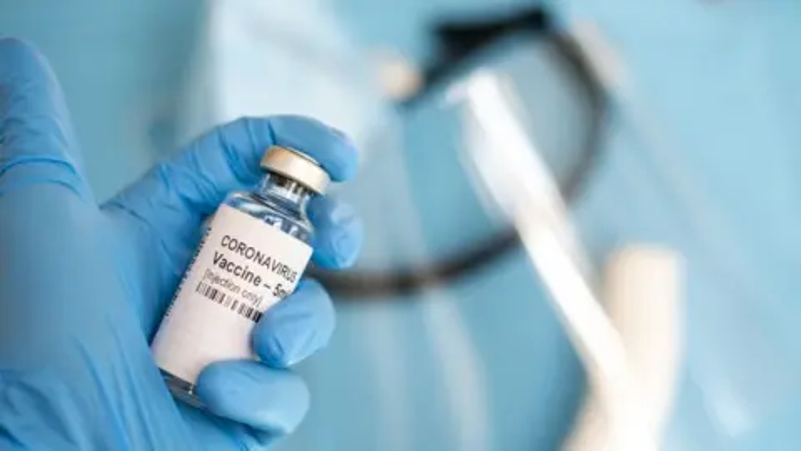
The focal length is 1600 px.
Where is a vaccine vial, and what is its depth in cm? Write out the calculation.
Pixel: (239, 271)
Endpoints: (172, 391), (309, 157)
Apparent size = √((309 − 172)² + (391 − 157)²) = 271 px
Real size ≈ 6.5 cm
Depth = focal length × real size / apparent size = 1600 × 6.5 / 271 = 38.4 cm
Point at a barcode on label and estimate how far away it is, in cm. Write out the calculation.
Pixel: (229, 301)
Endpoints: (197, 286), (259, 318)
Apparent size = √((259 − 197)² + (318 − 286)²) = 70 px
Real size ≈ 1.6 cm
Depth = focal length × real size / apparent size = 1600 × 1.6 / 70 = 36.6 cm
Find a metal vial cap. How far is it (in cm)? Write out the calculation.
Pixel: (296, 167)
Endpoints: (264, 152), (329, 182)
Apparent size = √((329 − 264)² + (182 − 152)²) = 72 px
Real size ≈ 1.7 cm
Depth = focal length × real size / apparent size = 1600 × 1.7 / 72 = 37.8 cm
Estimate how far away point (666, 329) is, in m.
0.541
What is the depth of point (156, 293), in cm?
42.8
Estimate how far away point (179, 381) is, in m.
0.391
